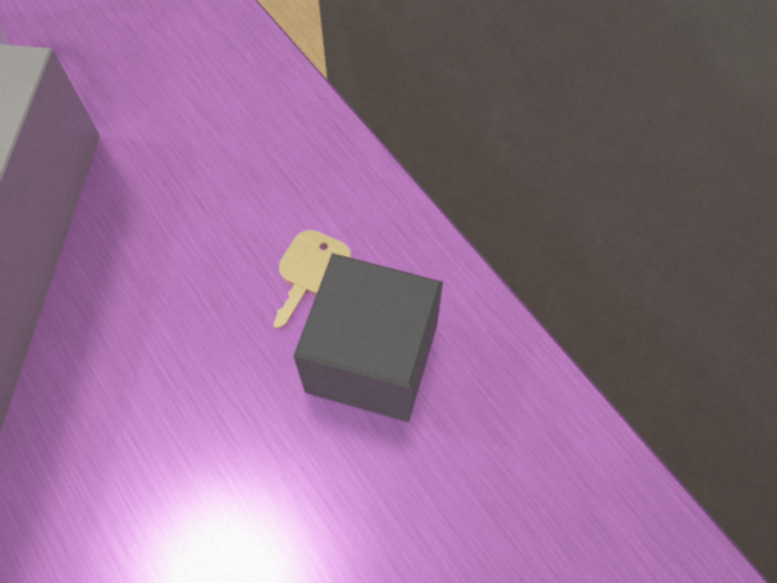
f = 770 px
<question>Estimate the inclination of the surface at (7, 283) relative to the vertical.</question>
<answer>0 deg.</answer>
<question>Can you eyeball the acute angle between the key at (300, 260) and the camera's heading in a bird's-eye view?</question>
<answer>27 deg.</answer>
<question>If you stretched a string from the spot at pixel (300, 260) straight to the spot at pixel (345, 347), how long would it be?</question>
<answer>7 centimeters.</answer>
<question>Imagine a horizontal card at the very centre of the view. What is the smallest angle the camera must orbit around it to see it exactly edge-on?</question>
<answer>64 deg.</answer>
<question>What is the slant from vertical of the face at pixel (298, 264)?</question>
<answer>90 deg.</answer>
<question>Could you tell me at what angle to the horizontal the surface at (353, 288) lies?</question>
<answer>0 deg.</answer>
